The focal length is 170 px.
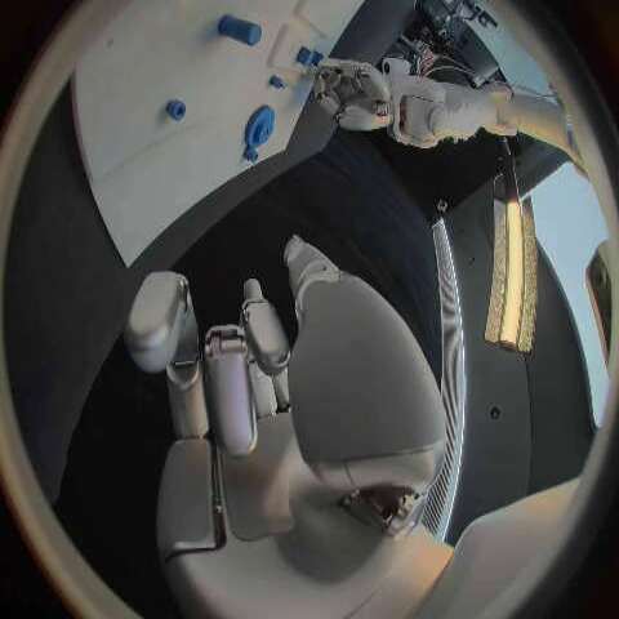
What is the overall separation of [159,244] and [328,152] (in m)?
1.443

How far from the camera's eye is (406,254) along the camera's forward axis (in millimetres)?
1396

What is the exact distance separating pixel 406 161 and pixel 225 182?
2.716 metres

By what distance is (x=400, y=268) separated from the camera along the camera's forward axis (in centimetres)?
126.2

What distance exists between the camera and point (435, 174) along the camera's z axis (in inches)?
71.21

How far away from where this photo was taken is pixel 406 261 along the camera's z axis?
136.0 centimetres

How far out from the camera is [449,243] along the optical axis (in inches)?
70.27

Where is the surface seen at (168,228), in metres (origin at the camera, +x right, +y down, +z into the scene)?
(-0.203, -0.095, 0.202)

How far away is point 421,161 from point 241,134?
9.095ft

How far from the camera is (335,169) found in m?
1.182

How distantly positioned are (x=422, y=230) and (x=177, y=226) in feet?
8.143

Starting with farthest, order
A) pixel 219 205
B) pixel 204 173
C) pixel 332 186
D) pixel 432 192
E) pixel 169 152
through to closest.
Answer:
1. pixel 432 192
2. pixel 332 186
3. pixel 219 205
4. pixel 204 173
5. pixel 169 152

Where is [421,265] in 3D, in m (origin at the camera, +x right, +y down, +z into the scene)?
(1.182, -0.357, 1.524)

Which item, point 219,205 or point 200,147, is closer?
point 200,147

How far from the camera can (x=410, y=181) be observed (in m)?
2.021

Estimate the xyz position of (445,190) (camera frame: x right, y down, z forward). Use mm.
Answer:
(2090, -1413, 1855)

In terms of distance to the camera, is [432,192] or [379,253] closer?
[379,253]

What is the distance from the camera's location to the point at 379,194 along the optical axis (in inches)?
57.35

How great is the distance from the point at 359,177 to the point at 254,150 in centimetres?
142.8

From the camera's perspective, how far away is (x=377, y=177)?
1562 mm

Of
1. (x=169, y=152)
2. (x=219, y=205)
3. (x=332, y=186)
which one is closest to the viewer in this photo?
(x=169, y=152)

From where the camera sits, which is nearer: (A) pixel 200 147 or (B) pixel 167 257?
(A) pixel 200 147

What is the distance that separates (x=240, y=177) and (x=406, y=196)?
2414mm
